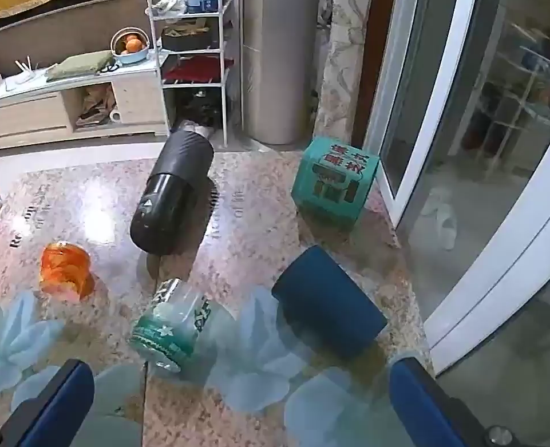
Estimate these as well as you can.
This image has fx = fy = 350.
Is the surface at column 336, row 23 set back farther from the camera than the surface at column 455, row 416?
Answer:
Yes.
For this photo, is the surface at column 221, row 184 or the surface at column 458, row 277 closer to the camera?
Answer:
The surface at column 221, row 184.
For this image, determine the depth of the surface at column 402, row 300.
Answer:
Approx. 42 centimeters.
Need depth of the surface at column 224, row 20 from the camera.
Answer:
Approx. 140 centimeters.
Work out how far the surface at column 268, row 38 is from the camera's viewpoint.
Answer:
Approx. 141 centimeters.
